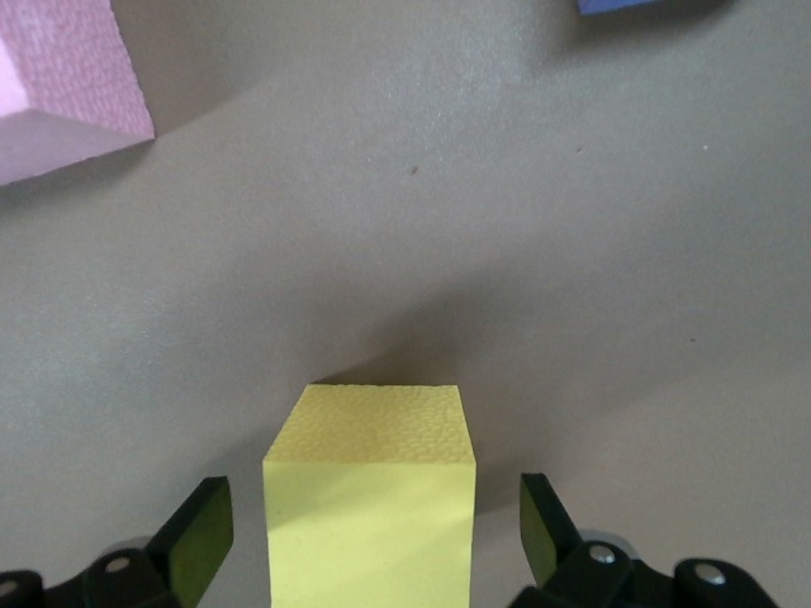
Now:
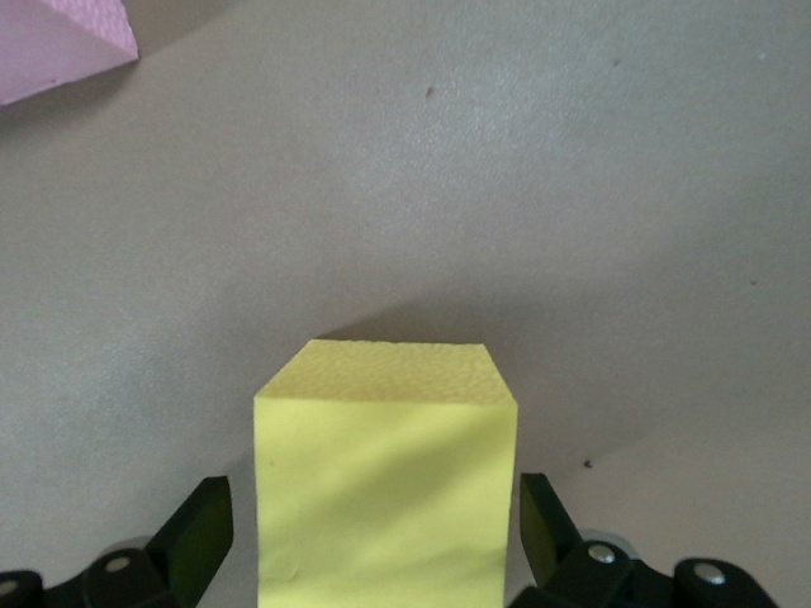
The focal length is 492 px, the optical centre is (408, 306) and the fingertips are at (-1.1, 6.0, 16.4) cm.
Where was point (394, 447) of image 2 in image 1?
[376, 497]
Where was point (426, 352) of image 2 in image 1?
[406, 398]
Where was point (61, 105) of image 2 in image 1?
[86, 177]
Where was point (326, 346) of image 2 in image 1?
[320, 393]
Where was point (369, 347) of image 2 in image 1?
[357, 393]
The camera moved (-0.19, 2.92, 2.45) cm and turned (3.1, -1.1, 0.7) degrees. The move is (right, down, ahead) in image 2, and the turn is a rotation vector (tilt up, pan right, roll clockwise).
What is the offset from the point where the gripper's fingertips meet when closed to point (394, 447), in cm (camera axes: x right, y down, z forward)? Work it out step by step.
In image 1: (376, 497)
Lens distortion: small
Without the rotation = (376, 497) rotated by (-3.1, 1.1, -0.7) degrees = (387, 528)
Parallax in y = 528 − 447 = 81 px
Pixels from centre = 528 − 306 = 222 px
Depth = (focal length × move down − pixels from centre × move ahead) ÷ parallax = (492 × 2.92 − 222 × 2.45) ÷ 81 = (1436.64 − 543.9) ÷ 81 = 892.74 ÷ 81 = 11.0 cm
Right of the camera = (x − centre x) × depth ÷ focal length = (394 − 408) × 11.0 ÷ 492 = -0.3 cm
Down from the camera = (y − centre y) × depth ÷ focal length = (447 − 306) × 11.0 ÷ 492 = 3.2 cm
From the fingertips = (right, down, depth) − fingertips = (-0.3, 3.2, 11.0) − (-1.1, 6.0, 16.4) = (0.8, -2.8, -5.4) cm
Would the fingertips close on that exact spot? no
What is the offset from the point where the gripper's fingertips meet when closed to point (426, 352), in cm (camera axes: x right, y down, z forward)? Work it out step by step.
In image 1: (406, 398)
Lens distortion: small
Without the rotation = (406, 398) rotated by (-3.1, 1.1, -0.7) degrees = (417, 426)
Parallax in y = 426 − 352 = 74 px
Pixels from centre = 426 − 306 = 120 px
Depth = (focal length × move down − pixels from centre × move ahead) ÷ parallax = (492 × 2.92 − 120 × 2.45) ÷ 74 = (1436.64 − 294) ÷ 74 = 1142.64 ÷ 74 = 15.4 cm
Right of the camera = (x − centre x) × depth ÷ focal length = (426 − 408) × 15.4 ÷ 492 = 0.6 cm
Down from the camera = (y − centre y) × depth ÷ focal length = (352 − 306) × 15.4 ÷ 492 = 1.4 cm
From the fingertips = (right, down, depth) − fingertips = (0.6, 1.4, 15.4) − (-1.1, 6.0, 16.4) = (1.7, -4.6, -1.0) cm
Would the fingertips close on that exact spot? no
